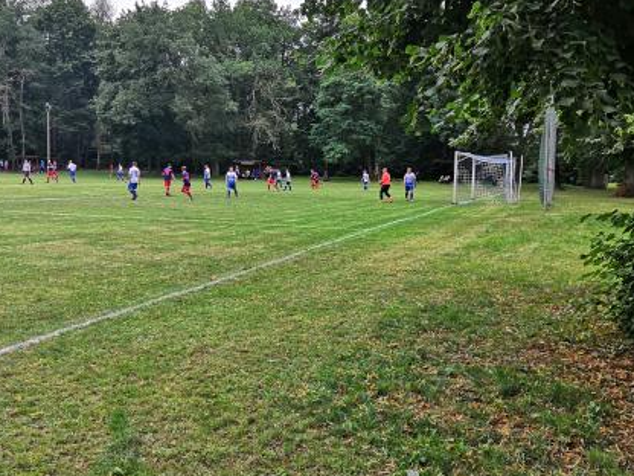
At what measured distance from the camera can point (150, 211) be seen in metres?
20.7

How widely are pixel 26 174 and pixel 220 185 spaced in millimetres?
12849

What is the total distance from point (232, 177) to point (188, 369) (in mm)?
24278

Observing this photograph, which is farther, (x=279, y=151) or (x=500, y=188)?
(x=279, y=151)

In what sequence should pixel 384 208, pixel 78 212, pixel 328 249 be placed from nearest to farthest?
pixel 328 249, pixel 78 212, pixel 384 208

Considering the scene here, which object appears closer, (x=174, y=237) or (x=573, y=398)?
(x=573, y=398)

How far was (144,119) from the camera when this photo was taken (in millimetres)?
62189

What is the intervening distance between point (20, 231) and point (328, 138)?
5173cm

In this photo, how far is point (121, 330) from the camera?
21.1 feet

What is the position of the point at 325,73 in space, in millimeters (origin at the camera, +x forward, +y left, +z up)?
(6121, -80, 1607)

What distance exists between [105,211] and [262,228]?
6.80 metres

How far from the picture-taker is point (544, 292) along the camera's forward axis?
28.4 ft

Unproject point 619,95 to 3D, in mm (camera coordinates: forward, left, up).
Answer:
(3810, -1784, 846)

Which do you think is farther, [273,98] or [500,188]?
[273,98]

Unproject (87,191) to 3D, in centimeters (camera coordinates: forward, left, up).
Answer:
(3168, 1180, 239)

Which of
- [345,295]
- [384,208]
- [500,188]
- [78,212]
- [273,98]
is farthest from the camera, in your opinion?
[273,98]

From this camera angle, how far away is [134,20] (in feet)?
196

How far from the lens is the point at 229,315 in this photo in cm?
716

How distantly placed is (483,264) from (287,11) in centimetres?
7108

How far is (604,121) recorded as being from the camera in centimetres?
340

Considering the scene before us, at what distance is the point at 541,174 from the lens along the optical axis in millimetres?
25955

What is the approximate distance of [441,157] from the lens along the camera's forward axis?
65121 millimetres

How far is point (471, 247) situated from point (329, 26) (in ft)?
20.3
